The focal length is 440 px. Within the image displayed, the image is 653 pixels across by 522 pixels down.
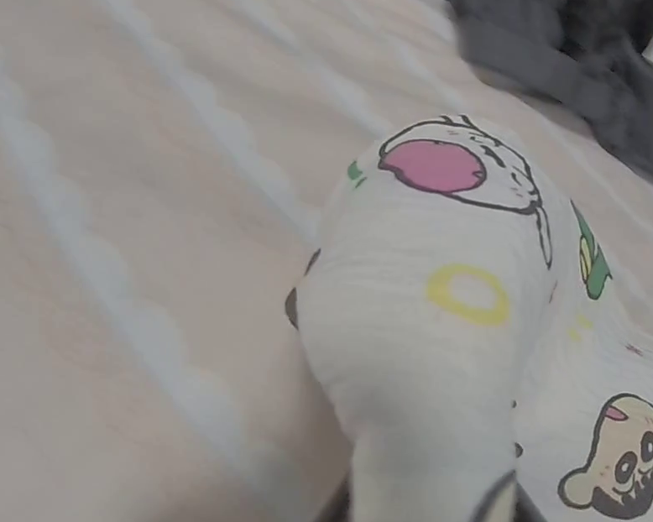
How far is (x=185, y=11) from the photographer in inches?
8.64

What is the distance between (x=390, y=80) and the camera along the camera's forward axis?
25.0 cm

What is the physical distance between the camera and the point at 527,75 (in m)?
0.28

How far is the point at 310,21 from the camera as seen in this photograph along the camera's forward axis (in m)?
0.25

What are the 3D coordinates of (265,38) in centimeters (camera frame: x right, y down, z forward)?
(-3.9, -12.4, 23.0)

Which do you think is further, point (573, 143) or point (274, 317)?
point (573, 143)

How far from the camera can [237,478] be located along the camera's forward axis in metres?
0.13

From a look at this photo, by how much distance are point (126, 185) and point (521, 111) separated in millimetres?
273

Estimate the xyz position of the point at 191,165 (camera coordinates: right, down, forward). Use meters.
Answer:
(-0.056, -0.038, 0.177)

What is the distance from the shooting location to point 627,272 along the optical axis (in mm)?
245

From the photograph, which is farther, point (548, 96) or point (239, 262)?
point (548, 96)

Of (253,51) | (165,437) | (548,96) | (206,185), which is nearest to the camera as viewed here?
(165,437)

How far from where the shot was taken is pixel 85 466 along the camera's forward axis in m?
0.12

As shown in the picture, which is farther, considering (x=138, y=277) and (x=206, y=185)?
(x=206, y=185)

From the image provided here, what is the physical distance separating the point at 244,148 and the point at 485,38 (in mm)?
214

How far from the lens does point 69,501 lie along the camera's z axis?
0.365 feet

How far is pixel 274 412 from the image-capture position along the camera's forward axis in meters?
0.14

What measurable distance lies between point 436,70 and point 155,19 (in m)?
0.18

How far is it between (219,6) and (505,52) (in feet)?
0.67

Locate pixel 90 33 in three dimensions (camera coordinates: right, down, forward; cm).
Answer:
(-12.1, -10.6, 19.0)

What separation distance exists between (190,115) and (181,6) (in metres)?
0.09

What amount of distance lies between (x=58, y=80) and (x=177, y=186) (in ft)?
0.25

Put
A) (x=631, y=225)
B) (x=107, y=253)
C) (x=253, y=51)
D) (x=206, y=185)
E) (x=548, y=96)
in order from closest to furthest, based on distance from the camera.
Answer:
1. (x=107, y=253)
2. (x=206, y=185)
3. (x=253, y=51)
4. (x=631, y=225)
5. (x=548, y=96)
